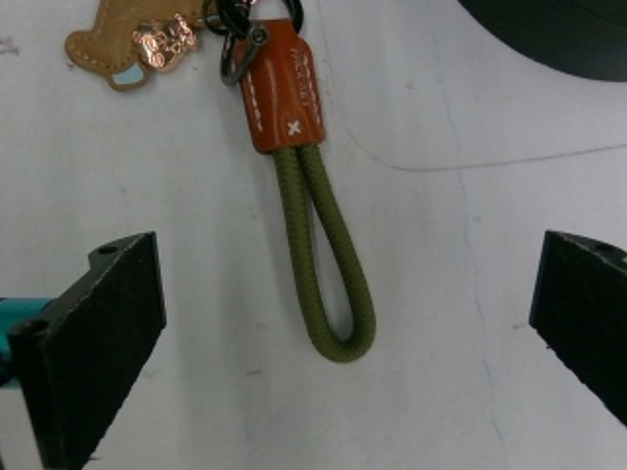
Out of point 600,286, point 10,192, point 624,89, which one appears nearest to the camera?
point 600,286

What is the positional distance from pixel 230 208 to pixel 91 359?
0.074 meters

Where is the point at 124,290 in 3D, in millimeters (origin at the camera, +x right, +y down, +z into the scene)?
(-35, 10, 78)

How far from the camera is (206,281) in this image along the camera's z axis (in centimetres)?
13.2

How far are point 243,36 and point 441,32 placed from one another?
0.067 m

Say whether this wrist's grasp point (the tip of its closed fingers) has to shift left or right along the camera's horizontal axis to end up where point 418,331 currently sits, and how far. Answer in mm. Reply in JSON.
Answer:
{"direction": "right", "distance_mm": 28}

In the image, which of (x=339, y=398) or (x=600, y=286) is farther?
(x=339, y=398)

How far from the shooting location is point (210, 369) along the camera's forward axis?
0.431 feet

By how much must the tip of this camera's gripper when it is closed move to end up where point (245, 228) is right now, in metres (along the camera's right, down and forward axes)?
(-0.027, -0.009, 0.021)

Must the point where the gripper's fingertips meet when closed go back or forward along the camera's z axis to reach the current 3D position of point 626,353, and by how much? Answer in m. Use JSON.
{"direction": "back", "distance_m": 0.040}

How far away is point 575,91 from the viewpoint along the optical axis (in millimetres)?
147

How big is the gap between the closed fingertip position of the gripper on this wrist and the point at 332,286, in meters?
0.026

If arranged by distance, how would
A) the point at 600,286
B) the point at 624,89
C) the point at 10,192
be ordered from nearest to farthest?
the point at 600,286 → the point at 10,192 → the point at 624,89

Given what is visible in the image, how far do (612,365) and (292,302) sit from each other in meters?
0.083

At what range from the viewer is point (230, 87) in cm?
13.3

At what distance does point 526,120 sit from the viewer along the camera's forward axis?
0.144 m

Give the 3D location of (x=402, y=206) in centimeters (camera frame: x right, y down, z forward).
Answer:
(2.9, -0.9, 13.9)

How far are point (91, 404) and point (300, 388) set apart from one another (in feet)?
0.257

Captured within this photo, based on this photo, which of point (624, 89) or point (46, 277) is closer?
point (46, 277)

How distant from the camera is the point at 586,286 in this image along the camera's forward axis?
0.082 m

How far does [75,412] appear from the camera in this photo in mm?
61

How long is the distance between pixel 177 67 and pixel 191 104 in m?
0.013

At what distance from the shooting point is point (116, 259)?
0.078 m

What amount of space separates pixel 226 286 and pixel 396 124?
0.076 m

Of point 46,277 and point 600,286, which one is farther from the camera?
point 46,277

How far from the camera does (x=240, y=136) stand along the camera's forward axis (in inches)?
5.29

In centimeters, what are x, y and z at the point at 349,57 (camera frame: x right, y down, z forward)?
(1.2, -5.8, 13.9)
